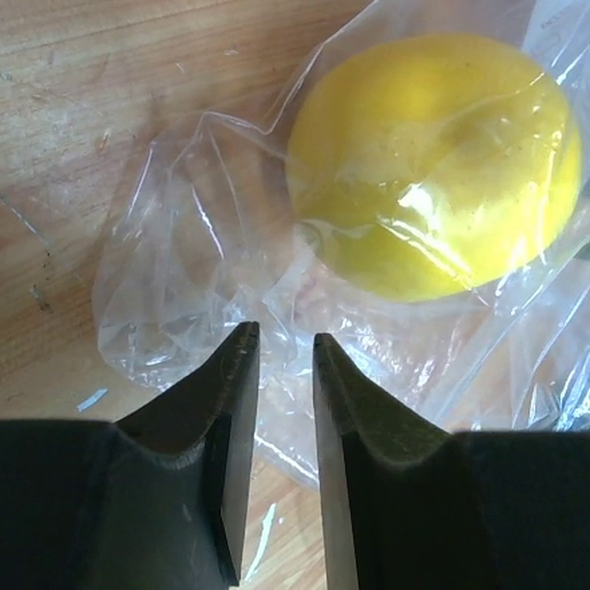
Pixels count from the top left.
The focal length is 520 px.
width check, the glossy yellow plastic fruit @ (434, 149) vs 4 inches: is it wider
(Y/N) N.
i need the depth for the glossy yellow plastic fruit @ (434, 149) Approx. 119 millimetres.
